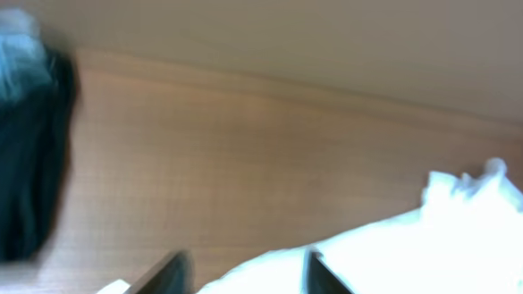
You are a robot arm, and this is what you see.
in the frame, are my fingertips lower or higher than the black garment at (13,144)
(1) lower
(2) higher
1
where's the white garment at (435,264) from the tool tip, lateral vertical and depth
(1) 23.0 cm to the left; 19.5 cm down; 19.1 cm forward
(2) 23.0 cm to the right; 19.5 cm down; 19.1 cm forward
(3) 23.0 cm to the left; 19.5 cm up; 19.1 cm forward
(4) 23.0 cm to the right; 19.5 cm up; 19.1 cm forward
2
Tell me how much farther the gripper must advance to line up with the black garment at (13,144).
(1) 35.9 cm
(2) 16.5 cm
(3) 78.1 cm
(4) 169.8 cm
2
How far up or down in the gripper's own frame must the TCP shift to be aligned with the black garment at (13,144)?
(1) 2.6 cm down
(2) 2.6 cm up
1
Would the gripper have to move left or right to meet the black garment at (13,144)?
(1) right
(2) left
2
